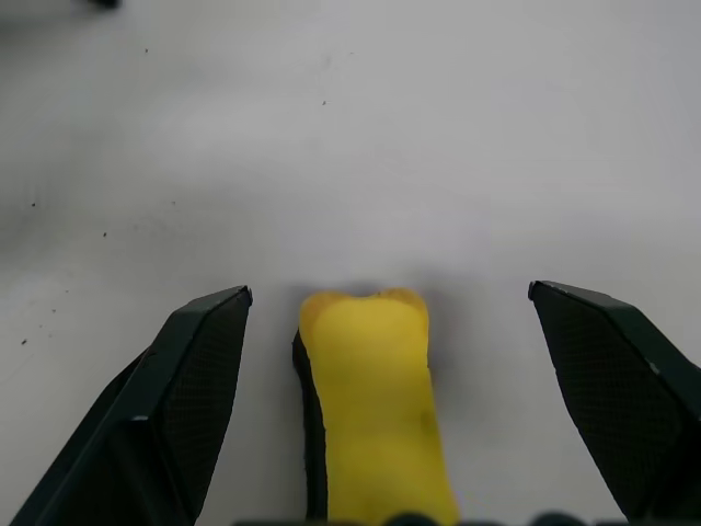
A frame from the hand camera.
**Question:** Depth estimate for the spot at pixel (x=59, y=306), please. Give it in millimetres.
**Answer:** 126

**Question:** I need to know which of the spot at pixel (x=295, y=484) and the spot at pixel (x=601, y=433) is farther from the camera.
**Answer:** spot at pixel (x=295, y=484)

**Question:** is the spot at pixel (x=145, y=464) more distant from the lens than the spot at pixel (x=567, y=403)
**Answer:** No.

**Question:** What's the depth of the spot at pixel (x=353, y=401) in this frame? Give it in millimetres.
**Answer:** 104

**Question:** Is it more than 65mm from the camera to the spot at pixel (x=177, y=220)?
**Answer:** Yes.

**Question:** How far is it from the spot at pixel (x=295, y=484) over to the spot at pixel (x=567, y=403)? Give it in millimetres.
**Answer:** 69

